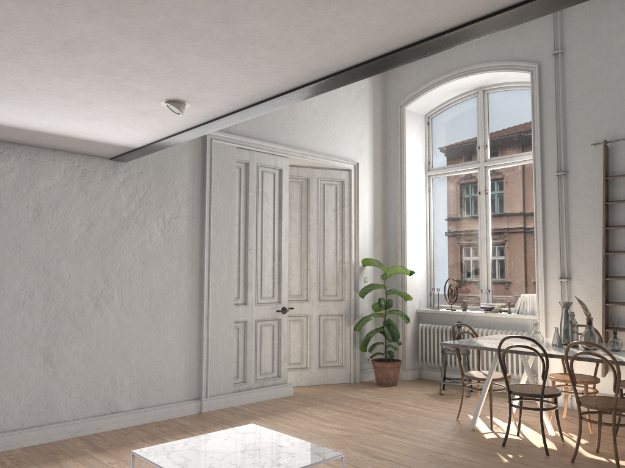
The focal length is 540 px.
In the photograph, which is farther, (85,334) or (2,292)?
(85,334)

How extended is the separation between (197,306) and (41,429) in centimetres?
175

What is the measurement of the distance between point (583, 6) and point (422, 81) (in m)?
2.11

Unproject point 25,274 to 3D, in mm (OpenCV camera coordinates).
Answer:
(-2363, 296, 4454)

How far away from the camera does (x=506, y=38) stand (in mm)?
6482

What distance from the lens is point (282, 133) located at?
6.45 metres

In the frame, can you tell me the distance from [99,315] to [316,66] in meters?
3.24

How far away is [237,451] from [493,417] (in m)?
3.24

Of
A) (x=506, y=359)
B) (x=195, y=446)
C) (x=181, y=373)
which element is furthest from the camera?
(x=506, y=359)

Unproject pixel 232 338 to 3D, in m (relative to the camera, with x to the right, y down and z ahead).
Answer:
(-0.86, 1.08, 5.82)

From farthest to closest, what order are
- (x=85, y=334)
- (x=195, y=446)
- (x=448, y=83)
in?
(x=448, y=83) → (x=85, y=334) → (x=195, y=446)

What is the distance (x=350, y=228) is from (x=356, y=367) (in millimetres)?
1832

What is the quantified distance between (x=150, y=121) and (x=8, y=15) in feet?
5.06

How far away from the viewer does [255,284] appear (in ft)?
20.0

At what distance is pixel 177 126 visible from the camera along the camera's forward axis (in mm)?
3913

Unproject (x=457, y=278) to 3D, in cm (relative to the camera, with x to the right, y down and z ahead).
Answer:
(198, 55, 738)

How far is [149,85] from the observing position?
308cm

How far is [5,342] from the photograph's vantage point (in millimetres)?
4329

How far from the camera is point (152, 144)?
14.4 ft

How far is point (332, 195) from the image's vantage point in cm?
717

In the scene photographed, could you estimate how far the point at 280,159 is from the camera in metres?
6.44

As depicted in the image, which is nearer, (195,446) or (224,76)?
(224,76)

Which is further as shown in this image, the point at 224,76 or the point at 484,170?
the point at 484,170
